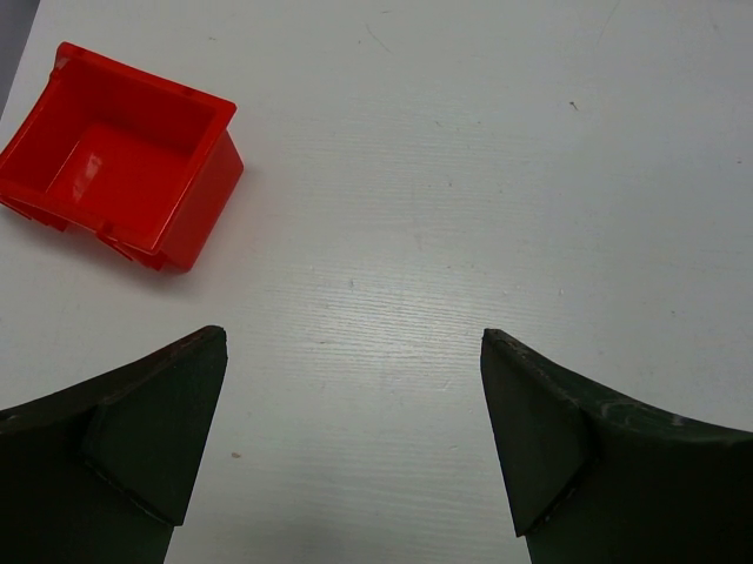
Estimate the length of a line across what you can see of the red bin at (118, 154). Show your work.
Physical size: about 16.3 cm
Edge pixels: (26, 117), (227, 200)
Size in the image = sqrt((227 - 26)^2 + (200 - 117)^2) = 217 px
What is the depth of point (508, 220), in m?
0.382
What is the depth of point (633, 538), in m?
0.066
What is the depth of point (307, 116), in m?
0.407
